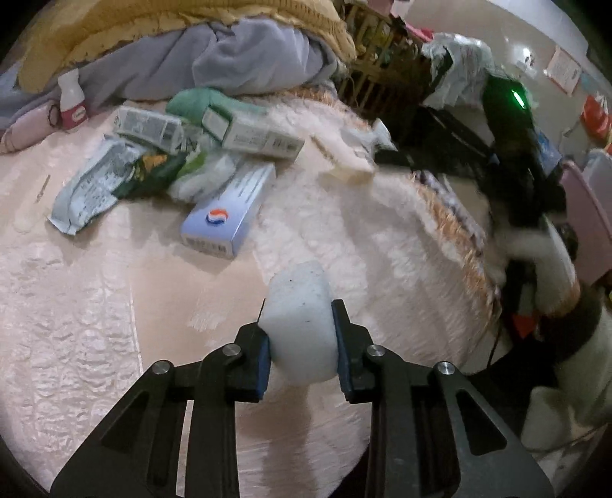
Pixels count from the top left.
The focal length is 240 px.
A gripper closing on the white foam block needs an opening of about 29 mm.
The real-world distance between the white foam block near column 296, row 318 and the blue toothpaste box near column 215, row 229 is approximately 107 mm.
Out of the blue toothpaste box and the white foam block, closest to the camera is the white foam block.
